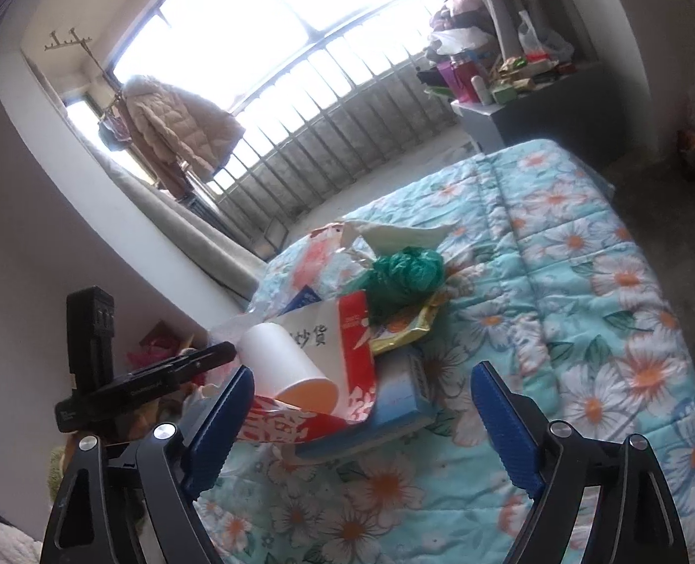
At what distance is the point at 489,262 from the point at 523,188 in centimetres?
13.6

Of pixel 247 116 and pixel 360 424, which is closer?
pixel 360 424

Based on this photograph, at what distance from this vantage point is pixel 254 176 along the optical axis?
2300 mm

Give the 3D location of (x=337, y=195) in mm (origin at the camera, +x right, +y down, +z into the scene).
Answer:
(-81, -670, 2307)

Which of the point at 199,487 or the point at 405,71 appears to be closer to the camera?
the point at 199,487

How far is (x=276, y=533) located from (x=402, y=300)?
269 mm

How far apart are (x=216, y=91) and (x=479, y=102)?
77.97 inches

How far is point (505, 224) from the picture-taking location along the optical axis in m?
0.299

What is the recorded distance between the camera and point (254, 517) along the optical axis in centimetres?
23.9

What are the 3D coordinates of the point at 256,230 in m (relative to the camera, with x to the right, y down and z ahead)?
(-0.792, -0.453, 2.553)

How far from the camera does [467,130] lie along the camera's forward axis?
104.8cm

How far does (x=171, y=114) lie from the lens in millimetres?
1505

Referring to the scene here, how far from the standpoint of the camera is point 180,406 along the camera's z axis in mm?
1134

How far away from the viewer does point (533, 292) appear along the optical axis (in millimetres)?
232

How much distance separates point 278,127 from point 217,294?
136.5 cm

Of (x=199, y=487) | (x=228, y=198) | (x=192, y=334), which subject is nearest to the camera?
(x=199, y=487)

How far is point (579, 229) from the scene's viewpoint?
0.781 feet

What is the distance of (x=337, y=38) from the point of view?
1600mm

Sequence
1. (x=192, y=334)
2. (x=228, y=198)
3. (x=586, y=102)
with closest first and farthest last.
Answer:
(x=586, y=102) → (x=192, y=334) → (x=228, y=198)

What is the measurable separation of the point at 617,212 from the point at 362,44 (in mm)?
2112

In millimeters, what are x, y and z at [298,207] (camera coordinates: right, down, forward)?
(-413, -626, 2481)

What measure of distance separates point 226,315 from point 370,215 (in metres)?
1.177
